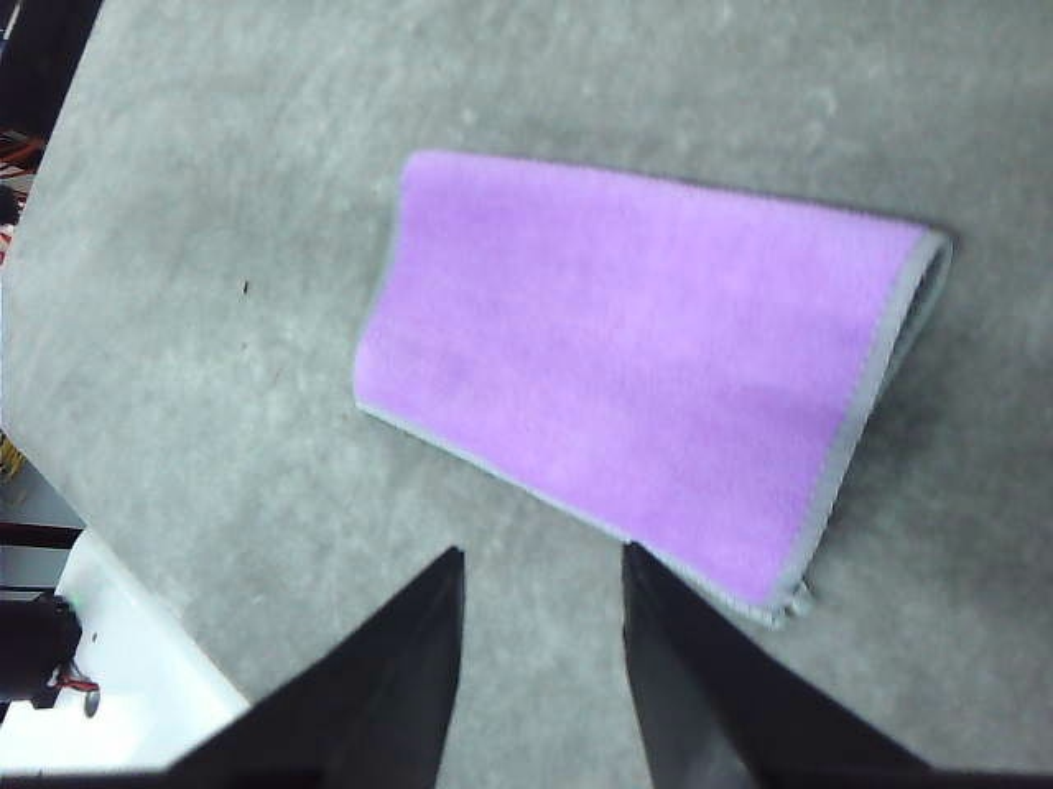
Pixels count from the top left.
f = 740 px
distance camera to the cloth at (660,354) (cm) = 25.7
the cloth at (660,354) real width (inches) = 4.8
